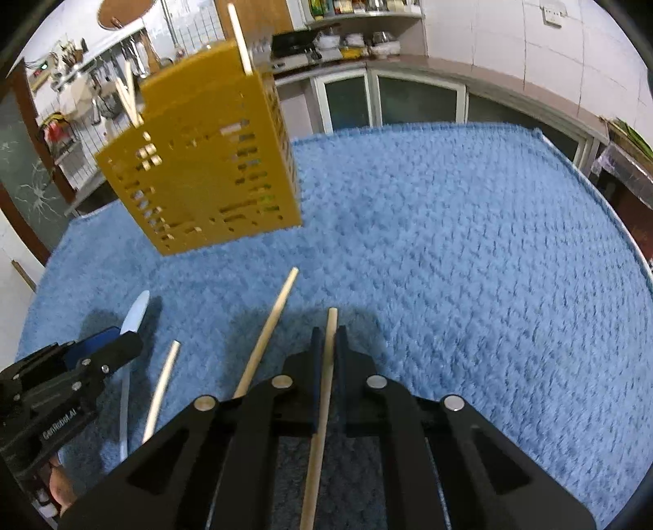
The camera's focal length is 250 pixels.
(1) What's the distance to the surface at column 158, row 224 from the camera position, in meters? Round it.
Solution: That's 0.19m.
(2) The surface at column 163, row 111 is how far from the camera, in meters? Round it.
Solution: Depth: 0.11m.
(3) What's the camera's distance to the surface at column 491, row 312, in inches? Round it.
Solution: The surface at column 491, row 312 sits about 5in away.
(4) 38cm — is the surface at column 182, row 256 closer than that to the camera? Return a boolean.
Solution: true
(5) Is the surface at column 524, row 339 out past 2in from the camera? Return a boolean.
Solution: true
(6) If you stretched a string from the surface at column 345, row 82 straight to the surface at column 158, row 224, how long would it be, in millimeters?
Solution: Looks like 1158mm.
